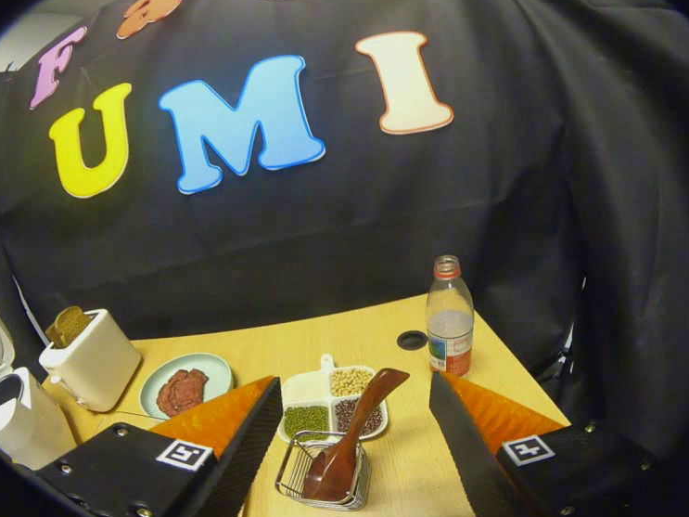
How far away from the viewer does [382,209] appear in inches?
26.34

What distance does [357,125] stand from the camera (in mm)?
610

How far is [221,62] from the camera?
52.1 cm

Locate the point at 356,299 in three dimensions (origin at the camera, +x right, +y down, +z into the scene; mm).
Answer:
(30, 117, 743)

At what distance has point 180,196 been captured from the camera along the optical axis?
619 mm

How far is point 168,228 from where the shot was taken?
0.638 meters

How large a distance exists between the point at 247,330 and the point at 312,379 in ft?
0.880

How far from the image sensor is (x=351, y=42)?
0.538 m

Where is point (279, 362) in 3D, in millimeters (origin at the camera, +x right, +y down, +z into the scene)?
(-122, 221, 520)

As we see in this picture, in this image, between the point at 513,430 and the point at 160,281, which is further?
the point at 160,281

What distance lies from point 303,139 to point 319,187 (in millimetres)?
131

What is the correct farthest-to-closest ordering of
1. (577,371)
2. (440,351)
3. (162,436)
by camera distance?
(577,371) > (440,351) > (162,436)

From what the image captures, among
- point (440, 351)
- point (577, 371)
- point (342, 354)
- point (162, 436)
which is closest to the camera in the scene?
point (162, 436)

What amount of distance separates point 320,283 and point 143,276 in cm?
48.0

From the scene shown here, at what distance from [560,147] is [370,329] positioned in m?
0.691

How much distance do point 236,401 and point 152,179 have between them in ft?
2.297

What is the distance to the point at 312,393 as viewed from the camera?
1.374ft

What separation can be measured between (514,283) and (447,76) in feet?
2.056

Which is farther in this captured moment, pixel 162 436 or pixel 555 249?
pixel 555 249

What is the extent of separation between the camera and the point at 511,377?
36.4cm

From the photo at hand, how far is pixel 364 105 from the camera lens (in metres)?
0.594

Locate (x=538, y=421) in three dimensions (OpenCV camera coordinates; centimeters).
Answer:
(7.2, 7.0, 7.8)

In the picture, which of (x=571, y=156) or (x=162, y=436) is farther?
(x=571, y=156)
